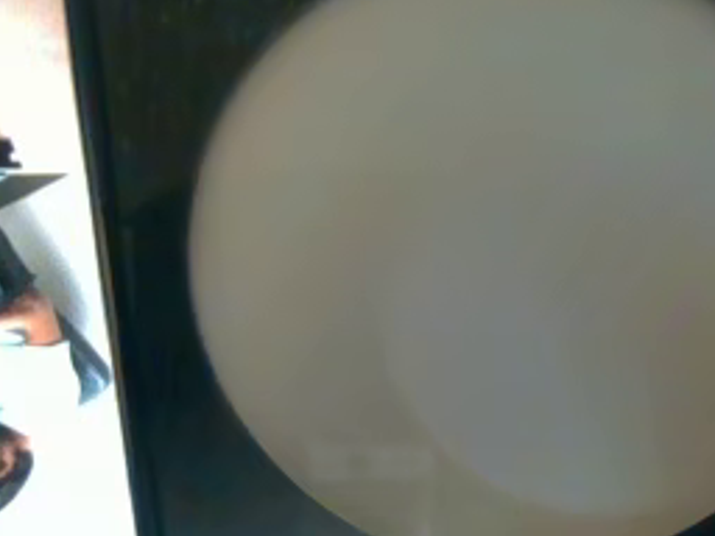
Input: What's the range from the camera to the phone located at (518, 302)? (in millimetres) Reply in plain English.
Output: Looks like 77 millimetres.
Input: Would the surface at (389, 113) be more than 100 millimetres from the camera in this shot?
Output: No
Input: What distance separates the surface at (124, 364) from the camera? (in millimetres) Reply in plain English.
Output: Roughly 86 millimetres from the viewpoint.
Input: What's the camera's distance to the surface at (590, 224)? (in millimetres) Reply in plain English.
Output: It's roughly 74 millimetres from the lens.
